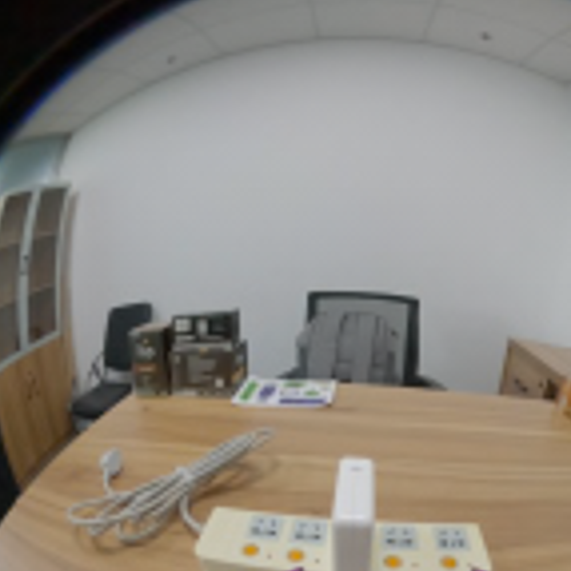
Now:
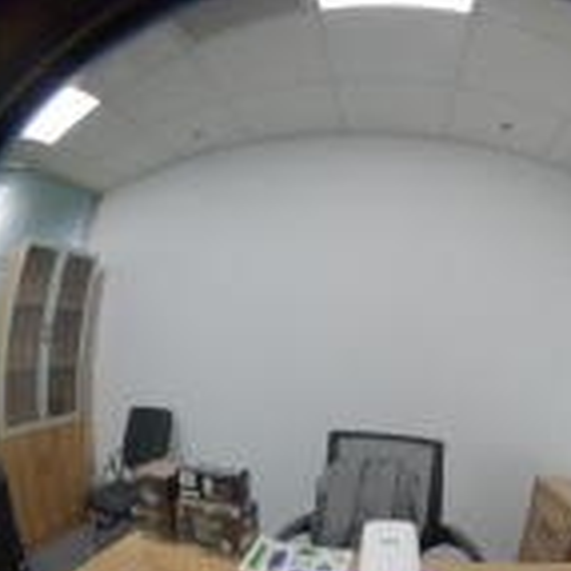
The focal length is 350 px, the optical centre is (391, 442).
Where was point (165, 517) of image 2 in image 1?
[161, 368]
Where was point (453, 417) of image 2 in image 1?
[428, 282]
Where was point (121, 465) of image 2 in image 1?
[104, 367]
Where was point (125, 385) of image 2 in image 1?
[103, 291]
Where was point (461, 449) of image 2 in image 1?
[436, 313]
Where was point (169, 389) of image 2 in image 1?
[147, 282]
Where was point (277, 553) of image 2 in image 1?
[267, 386]
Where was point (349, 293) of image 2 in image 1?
[324, 171]
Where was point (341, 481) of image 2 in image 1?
[321, 333]
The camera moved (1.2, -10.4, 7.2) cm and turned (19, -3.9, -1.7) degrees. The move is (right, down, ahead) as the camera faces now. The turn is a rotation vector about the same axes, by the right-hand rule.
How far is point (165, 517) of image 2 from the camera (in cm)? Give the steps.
Match in image 1: (161, 368)
Lens distortion: too large to triangulate
Depth ≈ 55.3 cm
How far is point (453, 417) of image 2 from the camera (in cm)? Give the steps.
Match in image 1: (428, 282)
Lens distortion: too large to triangulate
Depth ≈ 172.3 cm
